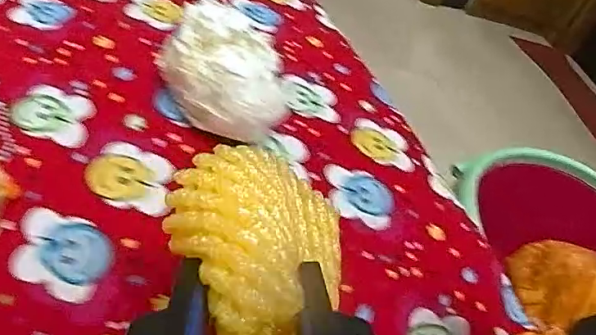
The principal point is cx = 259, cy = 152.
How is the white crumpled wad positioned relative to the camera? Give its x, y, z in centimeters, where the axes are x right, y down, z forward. (-1.3, -3.4, 22.5)
